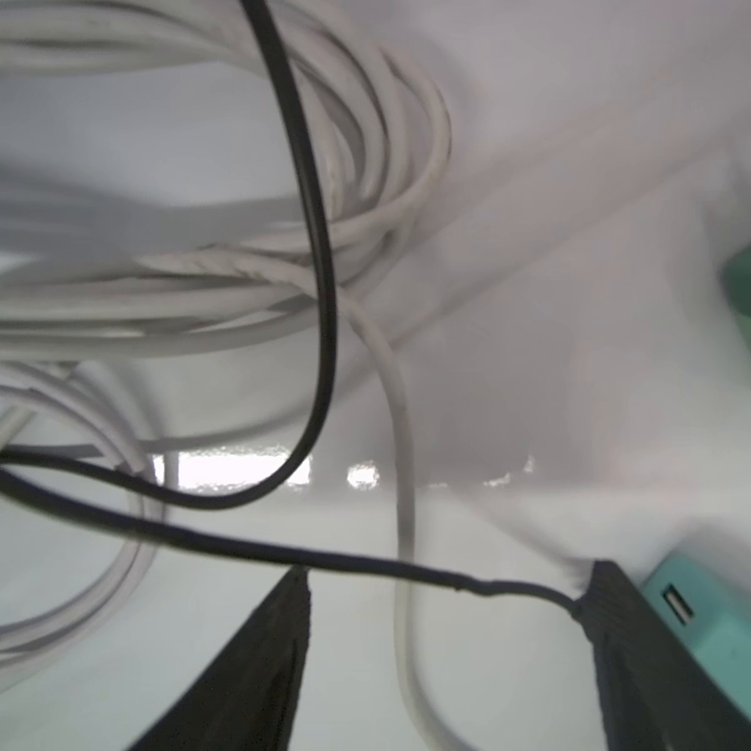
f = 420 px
Question: Can you tell how far the light teal USB adapter is from the camera?
Answer: 118 mm

Question: Which direction, left or right, aligns the end effector with the light teal USB adapter?
Answer: right

Question: Q: Based on the wrist camera image, which vertical direction must the end effector shift to point directly at the light teal USB adapter?
Answer: down

